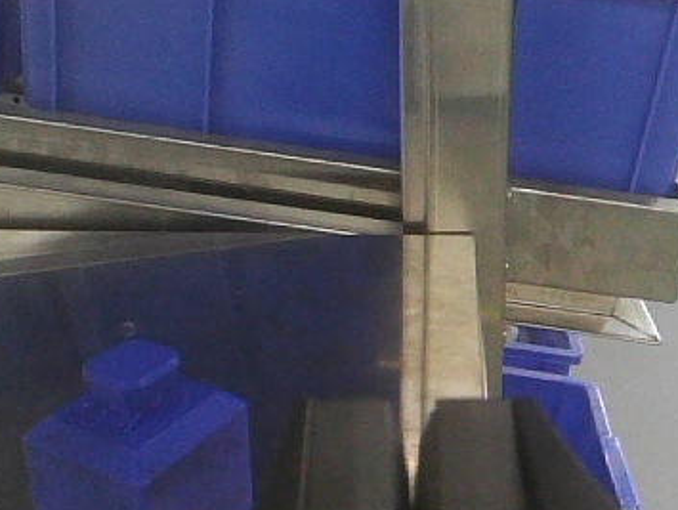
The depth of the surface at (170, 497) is 25.9 cm.
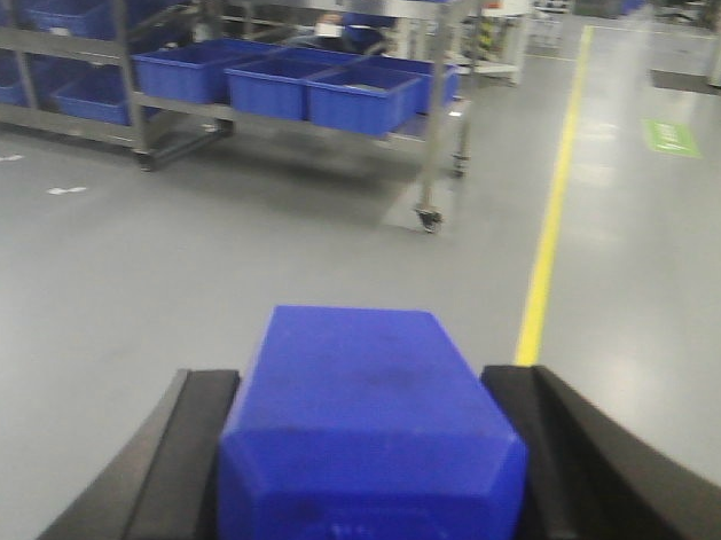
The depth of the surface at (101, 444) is 141.4 cm.
